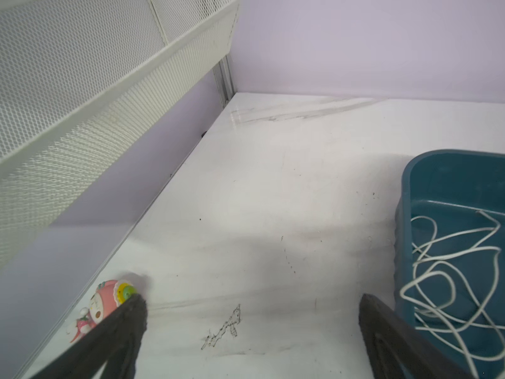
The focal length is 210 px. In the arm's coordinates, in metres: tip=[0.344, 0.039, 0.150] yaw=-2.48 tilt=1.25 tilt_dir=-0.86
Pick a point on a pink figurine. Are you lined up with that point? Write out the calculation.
Pink figurine: at (113, 291)
Going straight down, the gripper lands at: (276, 360)
Error right in the image ≈ -0.150 m
Error up in the image ≈ 0.051 m
Image right, in the arm's axes = (cos(yaw), sin(yaw)) = (cos(-2.48), sin(-2.48)) = (-0.789, -0.614)
Image up, in the arm's axes = (-sin(yaw), cos(yaw)) = (0.614, -0.789)
Move = error right × image right + error up × image up = -0.150 × (-0.789, -0.614) + 0.051 × (0.614, -0.789) = (0.150, 0.052) m
Target = tip + move = (0.344, 0.039) + (0.150, 0.052) = (0.494, 0.091) m
Distance to move = √(0.150² + 0.052²) = 0.159 m
Lined up (within 0.02 m)? 0.159 ≥ 0.02, so no
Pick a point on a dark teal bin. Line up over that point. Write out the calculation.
Dark teal bin: at (452, 182)
Going straight down, the gripper lands at: (276, 360)
Error right in the image ≈ 0.200 m
Error up in the image ≈ 0.128 m
Image right, in the arm's axes = (cos(yaw), sin(yaw)) = (cos(-2.48), sin(-2.48)) = (-0.789, -0.614)
Image up, in the arm's axes = (-sin(yaw), cos(yaw)) = (0.614, -0.789)
Move = error right × image right + error up × image up = 0.200 × (-0.789, -0.614) + 0.128 × (0.614, -0.789) = (-0.079, -0.224) m
Target = tip + move = (0.344, 0.039) + (-0.079, -0.224) = (0.265, -0.185) m
Distance to move = √((-0.079)² + (-0.224)²) = 0.238 m
Lined up to begin with (within 0.02 m)? 0.238 ≥ 0.02, so no
